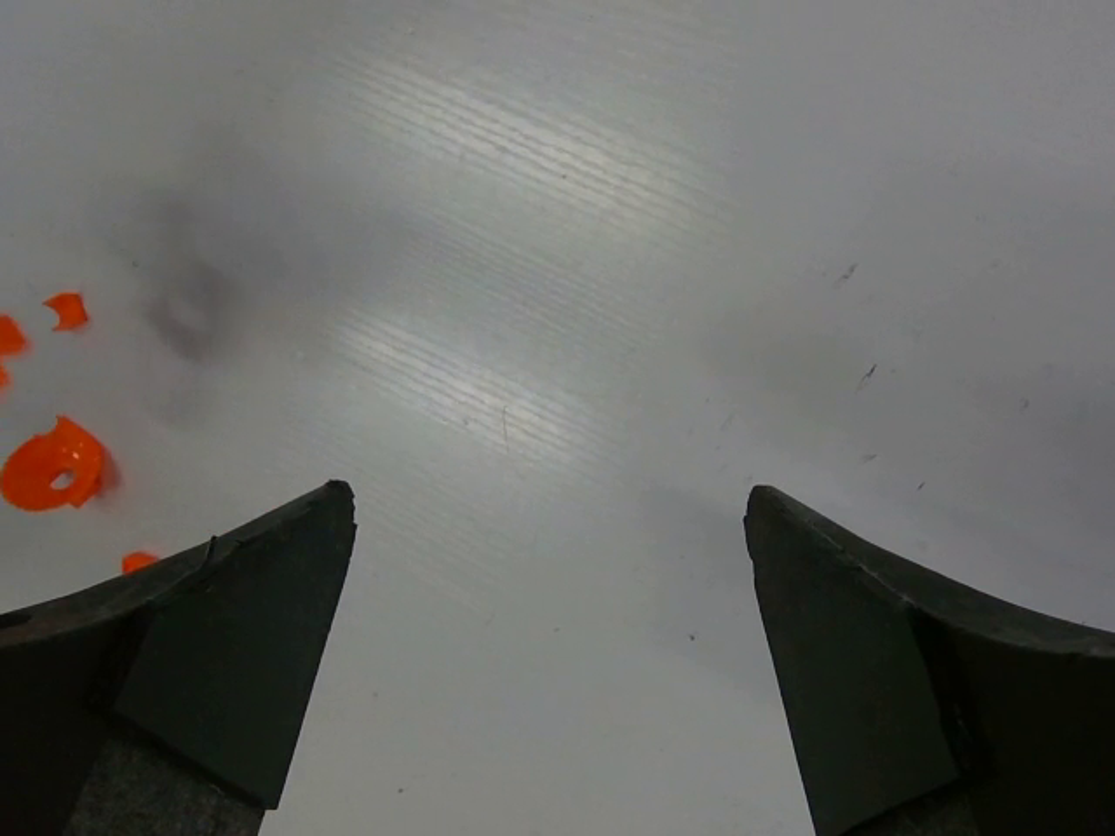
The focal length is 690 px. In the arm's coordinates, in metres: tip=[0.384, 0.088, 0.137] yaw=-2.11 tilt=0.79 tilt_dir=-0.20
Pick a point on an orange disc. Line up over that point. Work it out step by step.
Orange disc: at (53, 471)
Going straight down, the gripper lands at: (663, 418)
Error right in the picture: about -0.330 m
Error up in the picture: about -0.044 m
Picture right, in the arm's axes = (cos(yaw), sin(yaw)) = (cos(-2.11), sin(-2.11)) = (-0.513, -0.858)
Picture up, in the arm's axes = (-sin(yaw), cos(yaw)) = (0.858, -0.513)
Move = error right * picture right + error up * picture up = -0.330 * (-0.513, -0.858) + (-0.044) * (0.858, -0.513) = (0.132, 0.306) m
Goal = tip + move = (0.384, 0.088) + (0.132, 0.306) = (0.516, 0.394) m
Distance to move = sqrt(0.132^2 + 0.306^2) = 0.333 m
Already lined up (within 0.02 m)? 0.333 >= 0.02, so no
